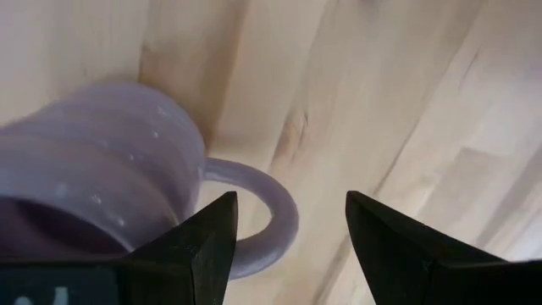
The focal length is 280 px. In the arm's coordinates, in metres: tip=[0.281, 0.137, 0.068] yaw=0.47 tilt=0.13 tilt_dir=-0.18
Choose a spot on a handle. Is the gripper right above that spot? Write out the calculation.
Handle: pixel (257, 181)
Spot straight below the gripper: (272, 127)
Gap right in the image ≈ -0.012 m
Gap up in the image ≈ -0.022 m
Image right, in the arm's axes = (cos(yaw), sin(yaw)) = (cos(0.47), sin(0.47)) = (0.892, 0.453)
Image up, in the arm's axes = (-sin(yaw), cos(yaw)) = (-0.453, 0.892)
Move = gap right * image right + gap up * image up = -0.012 * (0.892, 0.453) + (-0.022) * (-0.453, 0.892) = (-0.001, -0.025) m
New position = tip + move = (0.281, 0.137) + (-0.001, -0.025) = (0.280, 0.112) m
Length of the move = sqrt((-0.001)^2 + (-0.025)^2) = 0.025 m
Lined up (within 0.02 m)? 0.025 >= 0.02, so no
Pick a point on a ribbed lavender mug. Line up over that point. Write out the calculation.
Ribbed lavender mug: pixel (106, 166)
Spot straight below the gripper: (272, 127)
Gap right in the image ≈ -0.067 m
Gap up in the image ≈ 0.018 m, ignoring height (the point only appears below the landing spot because of the viewpoint)
Image right, in the arm's axes = (cos(yaw), sin(yaw)) = (cos(0.47), sin(0.47)) = (0.892, 0.453)
Image up, in the arm's axes = (-sin(yaw), cos(yaw)) = (-0.453, 0.892)
Move = gap right * image right + gap up * image up = -0.067 * (0.892, 0.453) + 0.018 * (-0.453, 0.892) = (-0.068, -0.014) m
New position = tip + move = (0.281, 0.137) + (-0.068, -0.014) = (0.213, 0.123) m
Length of the move = sqrt((-0.068)^2 + (-0.014)^2) = 0.069 m
Lined up before moving (within 0.02 m)? 0.069 >= 0.02, so no
